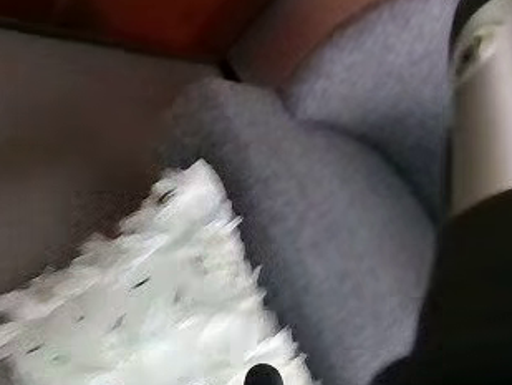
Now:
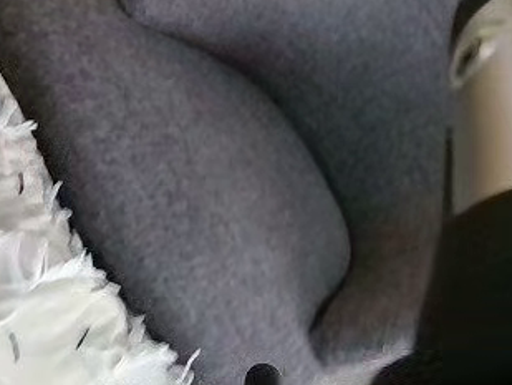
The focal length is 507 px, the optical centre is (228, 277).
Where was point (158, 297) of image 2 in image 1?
[332, 364]
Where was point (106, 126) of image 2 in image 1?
[293, 219]
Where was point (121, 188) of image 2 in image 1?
[306, 271]
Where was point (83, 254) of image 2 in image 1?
[285, 329]
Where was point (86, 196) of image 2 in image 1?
[276, 277]
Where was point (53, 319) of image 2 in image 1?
hidden
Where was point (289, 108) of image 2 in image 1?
[413, 178]
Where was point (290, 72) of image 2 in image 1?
[418, 147]
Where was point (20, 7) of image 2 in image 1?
[226, 122]
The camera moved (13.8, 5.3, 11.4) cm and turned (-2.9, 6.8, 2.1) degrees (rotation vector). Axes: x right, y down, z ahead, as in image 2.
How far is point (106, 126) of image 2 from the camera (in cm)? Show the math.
In image 1: (293, 219)
Lens distortion: small
Without the rotation = (293, 219) rotated by (2.9, -6.8, -2.1) degrees = (230, 192)
Parallax in x = 230 − 106 = 124 px
Pixels from centre = 230 − 228 = 2 px
Depth = (focal length × move right − pixels from centre × move ahead) / parallax = (507 × 13.8 − 2 × 11.4) / 124 = (6996.6 − 22.8) / 124 = 6973.8 / 124 = 56.2 cm
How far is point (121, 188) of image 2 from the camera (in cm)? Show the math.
In image 1: (306, 271)
Lens distortion: small
Without the rotation = (306, 271) rotated by (2.9, -6.8, -2.1) degrees = (245, 244)
Parallax in x = 245 − 121 = 124 px
Pixels from centre = 245 − 228 = 17 px
Depth = (focal length × move right − pixels from centre × move ahead) / parallax = (507 × 13.8 − 17 × 11.4) / 124 = (6996.6 − 193.8) / 124 = 6802.8 / 124 = 54.9 cm
